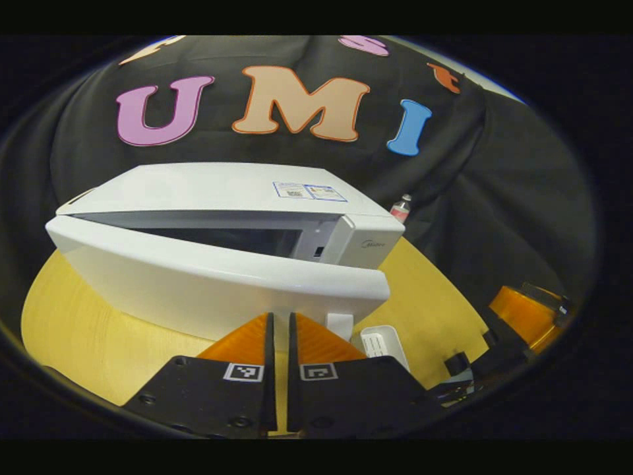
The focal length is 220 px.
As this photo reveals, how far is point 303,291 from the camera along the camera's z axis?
0.125 meters

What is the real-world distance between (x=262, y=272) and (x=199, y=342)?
22.2cm

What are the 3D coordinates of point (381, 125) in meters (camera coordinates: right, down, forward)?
(0.213, -0.383, 0.540)

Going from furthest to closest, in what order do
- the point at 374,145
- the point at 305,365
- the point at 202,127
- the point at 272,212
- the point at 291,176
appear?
1. the point at 374,145
2. the point at 202,127
3. the point at 291,176
4. the point at 272,212
5. the point at 305,365

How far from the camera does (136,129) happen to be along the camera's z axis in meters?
0.337

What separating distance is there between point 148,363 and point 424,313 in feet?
1.715

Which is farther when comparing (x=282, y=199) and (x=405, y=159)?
(x=405, y=159)

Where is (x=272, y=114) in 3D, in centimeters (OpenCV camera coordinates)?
(-9.2, -33.8, 42.0)

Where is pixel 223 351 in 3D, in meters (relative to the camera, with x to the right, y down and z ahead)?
(-0.043, 0.063, 0.081)

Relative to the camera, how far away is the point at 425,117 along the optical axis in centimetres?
53.0

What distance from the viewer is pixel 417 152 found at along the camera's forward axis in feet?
2.015

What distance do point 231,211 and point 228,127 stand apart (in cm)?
39.2

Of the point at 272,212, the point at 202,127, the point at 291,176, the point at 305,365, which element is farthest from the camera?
the point at 202,127

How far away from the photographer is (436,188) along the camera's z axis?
69.1 centimetres

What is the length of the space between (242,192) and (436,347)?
451mm

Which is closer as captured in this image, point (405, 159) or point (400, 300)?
point (400, 300)

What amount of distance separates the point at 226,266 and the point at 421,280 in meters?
0.518

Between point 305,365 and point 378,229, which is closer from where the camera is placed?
point 305,365

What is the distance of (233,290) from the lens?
0.120 metres

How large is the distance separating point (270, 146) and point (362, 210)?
36.4 cm

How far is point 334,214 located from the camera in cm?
22.1

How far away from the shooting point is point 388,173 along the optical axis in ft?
2.188

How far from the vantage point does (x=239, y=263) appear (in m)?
0.120
